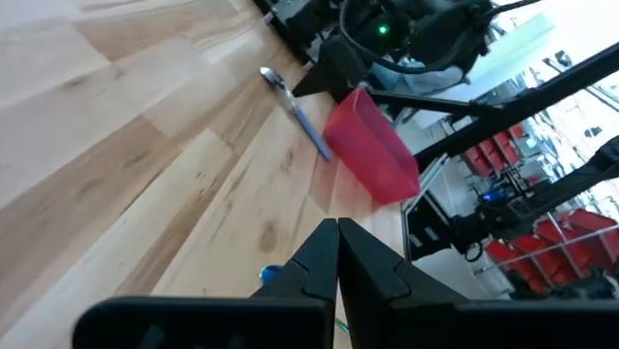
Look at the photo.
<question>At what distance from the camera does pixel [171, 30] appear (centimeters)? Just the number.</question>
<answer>34.5</answer>
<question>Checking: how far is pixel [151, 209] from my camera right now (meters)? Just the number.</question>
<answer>0.227</answer>
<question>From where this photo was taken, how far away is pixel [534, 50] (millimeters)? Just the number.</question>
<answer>4004</answer>
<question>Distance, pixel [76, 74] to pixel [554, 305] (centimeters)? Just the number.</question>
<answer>29.0</answer>
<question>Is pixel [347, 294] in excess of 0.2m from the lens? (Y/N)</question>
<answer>N</answer>
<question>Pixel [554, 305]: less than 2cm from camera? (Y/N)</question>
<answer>N</answer>
